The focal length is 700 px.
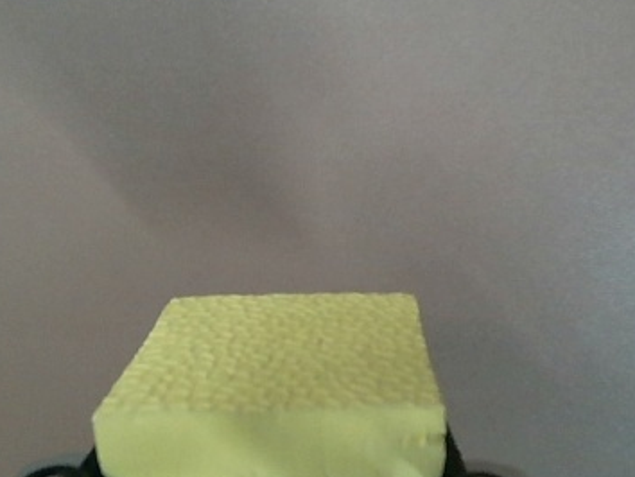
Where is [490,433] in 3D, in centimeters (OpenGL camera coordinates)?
(7.5, -8.3, -30.5)

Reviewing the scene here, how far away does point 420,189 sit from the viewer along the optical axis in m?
0.278

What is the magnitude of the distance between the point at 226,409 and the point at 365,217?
0.574ft

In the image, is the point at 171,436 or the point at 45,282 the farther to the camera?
the point at 45,282

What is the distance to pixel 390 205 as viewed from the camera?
0.282 m

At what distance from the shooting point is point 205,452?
118 mm

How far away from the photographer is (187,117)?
28.3cm

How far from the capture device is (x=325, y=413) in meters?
0.116

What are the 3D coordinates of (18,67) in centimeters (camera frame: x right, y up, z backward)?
(-12.5, 7.2, -28.7)

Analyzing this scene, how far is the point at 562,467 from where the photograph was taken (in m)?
0.305

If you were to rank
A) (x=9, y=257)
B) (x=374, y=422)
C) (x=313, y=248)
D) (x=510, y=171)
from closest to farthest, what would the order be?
(x=374, y=422) < (x=510, y=171) < (x=313, y=248) < (x=9, y=257)

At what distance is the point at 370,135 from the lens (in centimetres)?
27.4

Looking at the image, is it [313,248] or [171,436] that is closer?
[171,436]

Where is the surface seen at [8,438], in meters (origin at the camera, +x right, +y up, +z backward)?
(-0.149, -0.096, -0.344)

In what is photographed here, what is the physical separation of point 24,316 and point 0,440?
0.068m

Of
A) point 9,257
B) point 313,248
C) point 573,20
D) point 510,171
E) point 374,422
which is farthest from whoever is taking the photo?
point 9,257

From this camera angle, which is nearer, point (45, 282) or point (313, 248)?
point (313, 248)

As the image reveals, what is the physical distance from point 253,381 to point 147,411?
19mm

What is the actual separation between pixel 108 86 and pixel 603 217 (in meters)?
0.206

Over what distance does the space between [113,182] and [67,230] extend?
0.106 ft

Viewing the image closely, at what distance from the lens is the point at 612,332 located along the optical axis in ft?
0.931

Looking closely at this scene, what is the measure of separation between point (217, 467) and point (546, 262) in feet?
0.642

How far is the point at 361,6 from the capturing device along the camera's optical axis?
26.0 cm
